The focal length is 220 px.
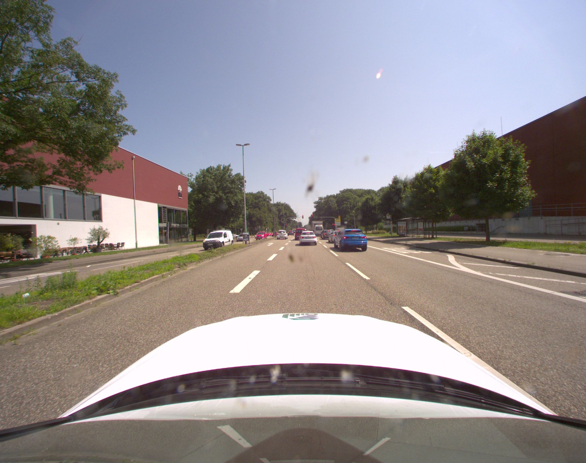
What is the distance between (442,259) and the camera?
10.7 m

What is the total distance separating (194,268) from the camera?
923 cm

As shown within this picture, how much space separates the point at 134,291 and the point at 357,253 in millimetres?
11311

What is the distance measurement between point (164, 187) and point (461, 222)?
165 feet

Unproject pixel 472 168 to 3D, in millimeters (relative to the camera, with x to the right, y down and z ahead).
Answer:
(12166, -4193, 15218)

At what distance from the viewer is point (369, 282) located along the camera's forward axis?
6264 millimetres

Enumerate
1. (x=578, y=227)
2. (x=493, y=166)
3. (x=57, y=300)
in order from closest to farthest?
(x=57, y=300), (x=493, y=166), (x=578, y=227)

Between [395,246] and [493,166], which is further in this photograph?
[395,246]

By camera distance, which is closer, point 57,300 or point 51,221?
point 57,300

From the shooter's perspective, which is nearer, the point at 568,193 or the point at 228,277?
the point at 228,277

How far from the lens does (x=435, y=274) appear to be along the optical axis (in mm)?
7203

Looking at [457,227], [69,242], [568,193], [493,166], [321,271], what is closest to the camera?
[321,271]

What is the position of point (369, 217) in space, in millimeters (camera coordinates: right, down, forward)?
(15057, -2649, 45788)

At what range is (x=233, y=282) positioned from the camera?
664 cm

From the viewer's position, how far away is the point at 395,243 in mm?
21799

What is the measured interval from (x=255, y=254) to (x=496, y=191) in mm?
16454

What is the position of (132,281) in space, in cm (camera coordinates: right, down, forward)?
(-462, 141, 614)

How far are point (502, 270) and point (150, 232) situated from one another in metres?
42.9

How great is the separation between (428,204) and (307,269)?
21997mm

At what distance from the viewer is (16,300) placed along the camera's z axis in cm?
436

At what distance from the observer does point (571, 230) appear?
19.5 metres

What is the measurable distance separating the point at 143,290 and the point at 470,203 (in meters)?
19.3

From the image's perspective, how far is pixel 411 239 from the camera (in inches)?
961
